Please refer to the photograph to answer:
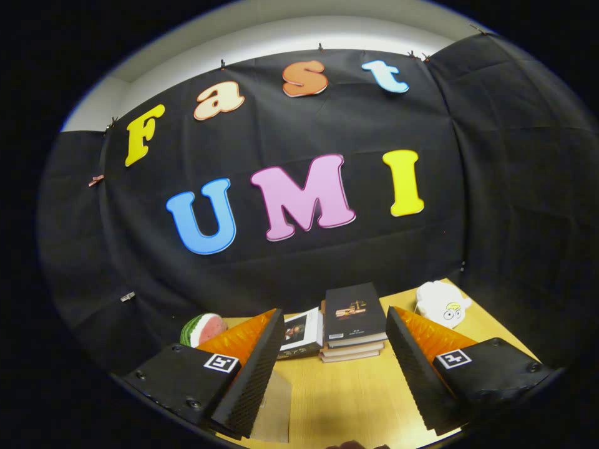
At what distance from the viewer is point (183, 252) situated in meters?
0.869

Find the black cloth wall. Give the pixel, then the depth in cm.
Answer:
[331, 249], 84.3 cm

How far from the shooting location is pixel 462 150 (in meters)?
0.740

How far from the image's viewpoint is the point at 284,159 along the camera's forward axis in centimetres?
80.0

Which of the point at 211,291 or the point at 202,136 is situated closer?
the point at 202,136

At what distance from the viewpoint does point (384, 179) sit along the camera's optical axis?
800mm

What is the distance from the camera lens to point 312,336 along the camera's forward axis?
45.5 centimetres

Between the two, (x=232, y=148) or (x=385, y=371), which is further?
(x=232, y=148)

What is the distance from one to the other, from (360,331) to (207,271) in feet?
2.426

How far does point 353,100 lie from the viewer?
2.464 ft

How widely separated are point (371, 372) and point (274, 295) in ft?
1.945

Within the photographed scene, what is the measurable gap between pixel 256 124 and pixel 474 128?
1.039 meters

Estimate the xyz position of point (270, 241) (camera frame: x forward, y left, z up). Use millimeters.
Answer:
(848, 123, -81)

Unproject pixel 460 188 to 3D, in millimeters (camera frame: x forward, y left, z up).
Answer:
(792, -805, 226)

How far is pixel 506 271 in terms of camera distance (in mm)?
585

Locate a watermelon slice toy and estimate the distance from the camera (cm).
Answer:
(203, 328), 59.6 cm

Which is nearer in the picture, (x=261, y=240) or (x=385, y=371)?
(x=385, y=371)

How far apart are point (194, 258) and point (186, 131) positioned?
2.279 feet

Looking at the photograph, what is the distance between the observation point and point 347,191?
812 mm

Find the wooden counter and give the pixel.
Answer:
(355, 398)
